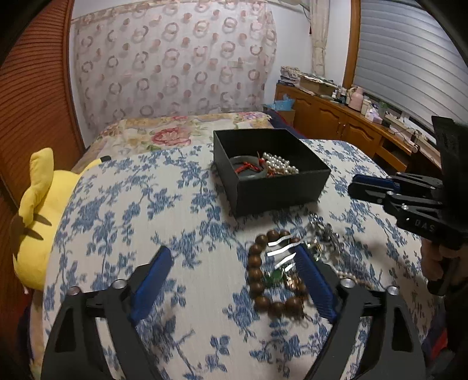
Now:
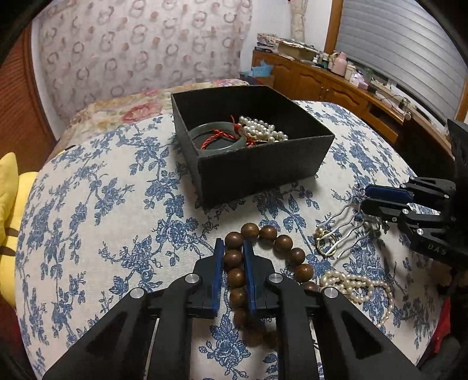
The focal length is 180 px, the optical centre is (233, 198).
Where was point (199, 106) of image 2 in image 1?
[233, 142]
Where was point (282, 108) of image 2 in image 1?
[296, 147]
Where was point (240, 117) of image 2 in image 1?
[264, 154]
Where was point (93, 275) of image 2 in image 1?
[143, 254]
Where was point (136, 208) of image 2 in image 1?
[184, 211]
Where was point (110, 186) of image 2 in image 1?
[161, 193]
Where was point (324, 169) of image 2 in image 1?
[326, 196]
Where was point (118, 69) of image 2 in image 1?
[149, 89]
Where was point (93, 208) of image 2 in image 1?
[146, 207]
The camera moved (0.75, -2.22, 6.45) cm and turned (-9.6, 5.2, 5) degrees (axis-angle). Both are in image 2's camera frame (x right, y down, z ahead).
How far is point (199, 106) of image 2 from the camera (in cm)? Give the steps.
Match in image 1: (233, 142)
Lens distortion: too large to triangulate
Depth: about 19.4 cm
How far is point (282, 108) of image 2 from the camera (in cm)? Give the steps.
Match in image 1: (296, 147)
Lens distortion: too large to triangulate
Depth: about 19.5 cm
